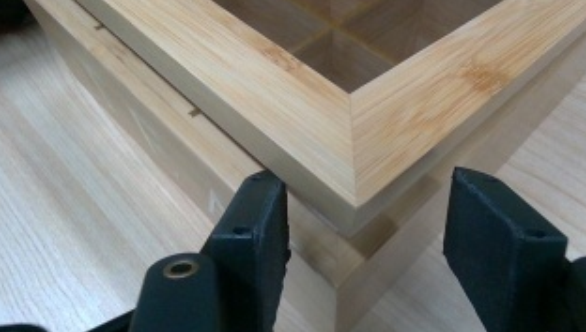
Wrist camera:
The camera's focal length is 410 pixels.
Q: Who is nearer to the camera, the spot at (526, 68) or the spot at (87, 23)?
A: the spot at (526, 68)
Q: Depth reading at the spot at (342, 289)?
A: about 10.7 cm
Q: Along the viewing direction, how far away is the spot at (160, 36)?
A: about 11.7 cm
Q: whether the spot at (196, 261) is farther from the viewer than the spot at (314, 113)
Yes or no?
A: no
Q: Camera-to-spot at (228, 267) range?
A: about 7.2 cm
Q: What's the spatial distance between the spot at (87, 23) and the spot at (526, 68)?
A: about 17.2 cm
